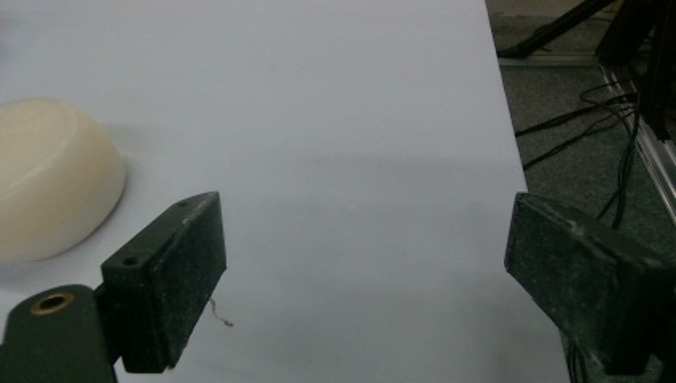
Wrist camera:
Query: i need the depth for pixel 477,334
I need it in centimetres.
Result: The depth is 10.2 centimetres.
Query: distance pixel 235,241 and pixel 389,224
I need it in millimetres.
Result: It comes to 58 millimetres.
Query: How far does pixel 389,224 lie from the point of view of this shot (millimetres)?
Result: Approximately 127 millimetres.
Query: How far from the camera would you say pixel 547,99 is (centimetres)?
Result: It's about 99.3 centimetres away.
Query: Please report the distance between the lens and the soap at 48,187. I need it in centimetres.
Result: Looks like 12.2 centimetres.
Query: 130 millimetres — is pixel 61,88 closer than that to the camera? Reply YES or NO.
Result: NO
